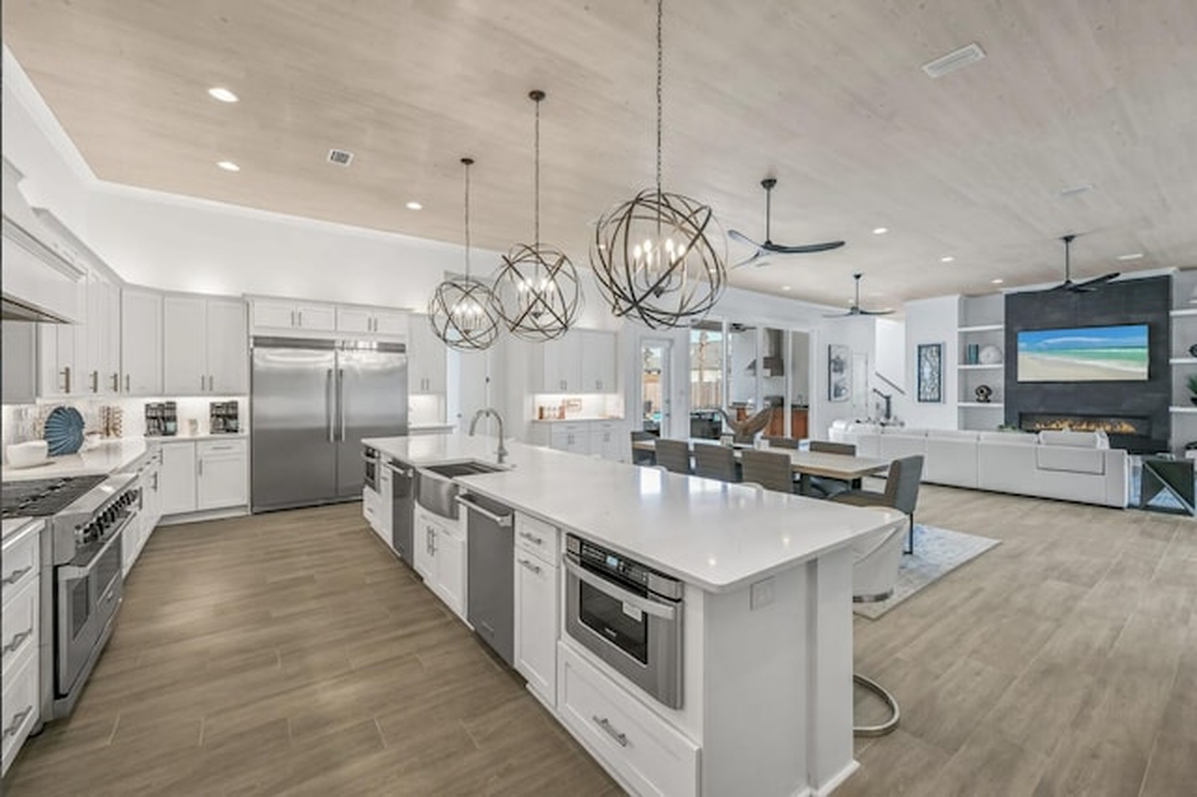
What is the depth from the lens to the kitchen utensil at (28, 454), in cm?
340.4
